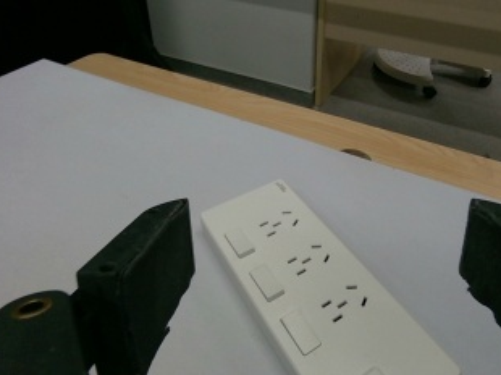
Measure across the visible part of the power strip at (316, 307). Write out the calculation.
True size: about 8.4 cm
Endpoints: (278, 343), (362, 265)
Size in the image = sqrt((362 - 278)^2 + (343 - 265)^2) = 115 px
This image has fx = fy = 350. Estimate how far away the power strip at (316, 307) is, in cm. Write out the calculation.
Distance from the camera = focal length * true size / size in the image = 350 * 8.4 / 115 = 25.6 cm
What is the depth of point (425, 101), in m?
1.728
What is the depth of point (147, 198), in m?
0.354
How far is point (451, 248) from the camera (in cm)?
30.8
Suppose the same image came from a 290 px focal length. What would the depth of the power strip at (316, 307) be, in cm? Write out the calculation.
Distance from the camera = focal length * true size / size in the image = 290 * 8.4 / 115 = 21.2 cm
